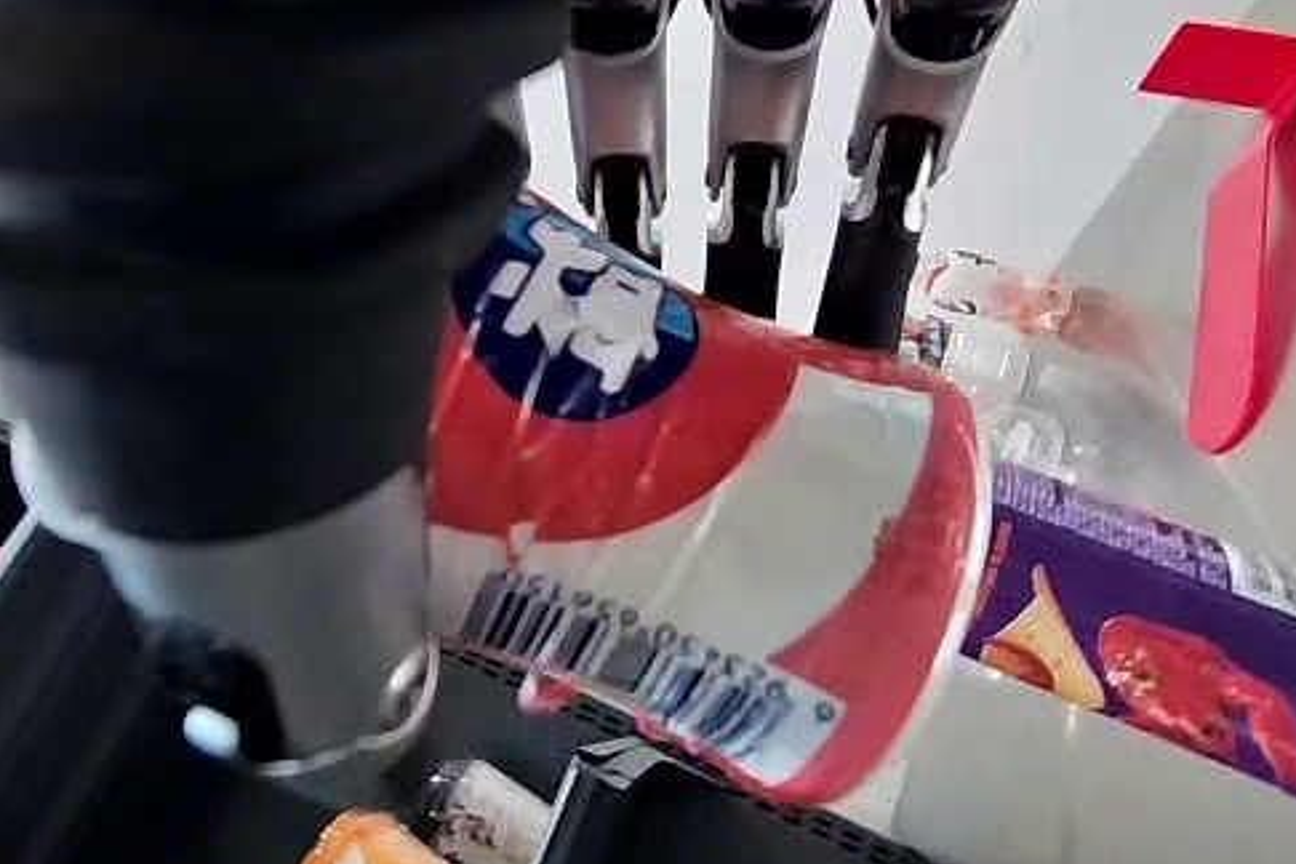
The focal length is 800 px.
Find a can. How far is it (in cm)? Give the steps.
Position in the image: (1260, 665)
Edge pixels: (1156, 733), (1226, 543)
Apparent size = √((1226 - 1156)² + (733 - 543)²) = 202 px
Physical size ≈ 4.9 cm
Depth = focal length · physical size / apparent size = 800 · 4.9 / 202 = 19.4 cm
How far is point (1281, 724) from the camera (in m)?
0.184
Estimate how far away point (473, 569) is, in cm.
9.5
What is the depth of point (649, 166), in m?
0.159
